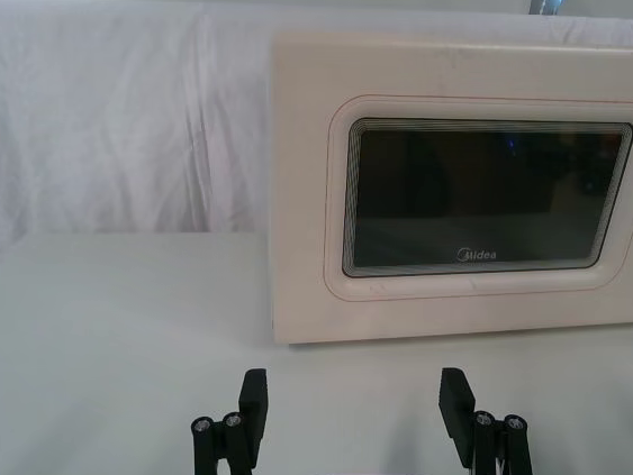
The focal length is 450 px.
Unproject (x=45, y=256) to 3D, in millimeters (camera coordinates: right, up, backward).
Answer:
(-341, -24, -567)

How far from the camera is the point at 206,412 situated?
1.085ft

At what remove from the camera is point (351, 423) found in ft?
1.046

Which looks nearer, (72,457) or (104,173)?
(72,457)

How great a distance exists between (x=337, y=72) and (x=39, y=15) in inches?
20.66

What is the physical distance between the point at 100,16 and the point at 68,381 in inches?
19.14

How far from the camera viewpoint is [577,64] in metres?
0.307

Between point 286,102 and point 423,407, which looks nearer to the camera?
point 286,102

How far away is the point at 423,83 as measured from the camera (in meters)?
0.298

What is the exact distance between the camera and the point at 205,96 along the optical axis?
64.5 cm

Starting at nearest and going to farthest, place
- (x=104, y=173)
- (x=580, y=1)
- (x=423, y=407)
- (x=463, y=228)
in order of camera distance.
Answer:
(x=423, y=407), (x=463, y=228), (x=104, y=173), (x=580, y=1)

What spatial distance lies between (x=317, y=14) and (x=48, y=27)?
363 mm

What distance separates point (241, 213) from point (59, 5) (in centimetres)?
37.5

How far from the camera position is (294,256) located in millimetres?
341

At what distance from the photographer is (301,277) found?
0.350 meters

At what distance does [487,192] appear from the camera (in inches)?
13.76

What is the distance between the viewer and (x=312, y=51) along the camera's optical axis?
0.281 metres

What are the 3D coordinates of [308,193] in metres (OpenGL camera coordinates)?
(-0.005, 0.032, -0.322)

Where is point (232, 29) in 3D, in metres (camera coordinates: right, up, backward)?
(-0.117, 0.289, -0.614)

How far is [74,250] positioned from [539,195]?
0.546 metres

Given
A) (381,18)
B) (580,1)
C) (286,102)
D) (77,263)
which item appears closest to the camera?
(286,102)

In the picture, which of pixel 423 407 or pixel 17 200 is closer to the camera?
pixel 423 407

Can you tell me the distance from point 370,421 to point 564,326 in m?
0.215
